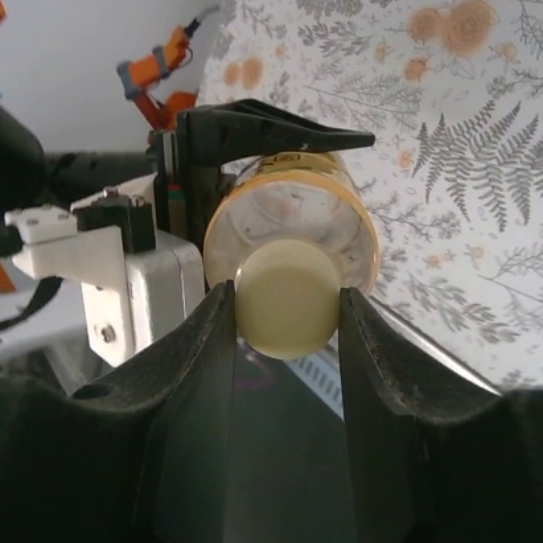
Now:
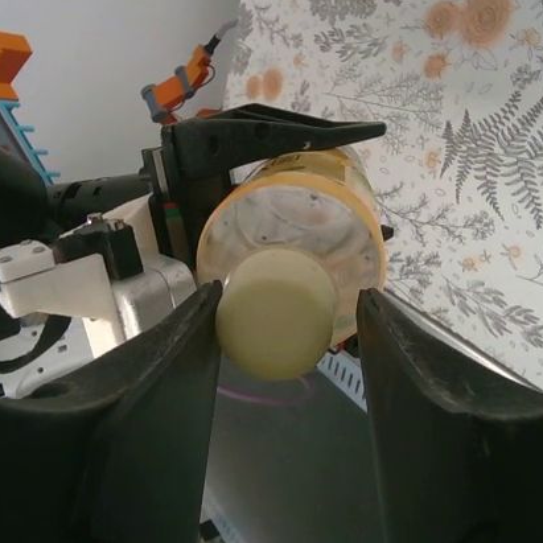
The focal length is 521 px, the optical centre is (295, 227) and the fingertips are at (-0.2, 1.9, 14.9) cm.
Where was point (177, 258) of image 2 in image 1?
[184, 238]
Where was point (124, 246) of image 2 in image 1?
[142, 222]
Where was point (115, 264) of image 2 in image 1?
[131, 238]
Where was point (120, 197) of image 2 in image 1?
[119, 173]
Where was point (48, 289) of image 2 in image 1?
[68, 255]
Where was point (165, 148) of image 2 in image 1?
[179, 133]
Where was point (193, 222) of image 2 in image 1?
[193, 206]
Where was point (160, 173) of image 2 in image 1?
[167, 155]
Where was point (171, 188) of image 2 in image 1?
[177, 171]
